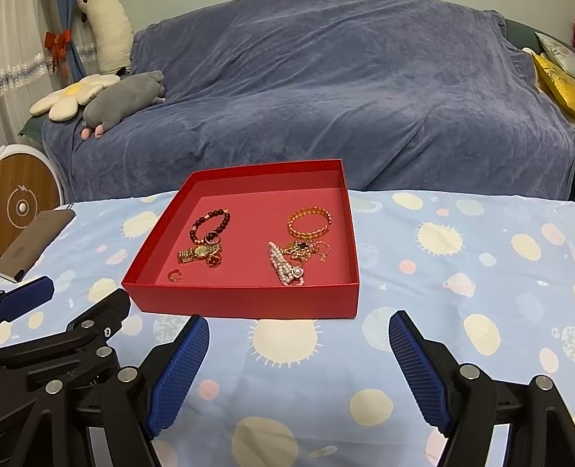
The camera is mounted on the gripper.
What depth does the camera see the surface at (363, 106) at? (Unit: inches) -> 30.9 in.
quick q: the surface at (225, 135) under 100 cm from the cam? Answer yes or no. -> Yes.
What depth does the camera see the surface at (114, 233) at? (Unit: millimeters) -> 419 mm.
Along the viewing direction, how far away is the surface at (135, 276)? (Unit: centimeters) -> 28.7 cm.
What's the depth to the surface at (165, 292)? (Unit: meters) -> 0.257 m.
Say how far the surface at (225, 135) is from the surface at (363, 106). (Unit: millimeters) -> 433 mm.
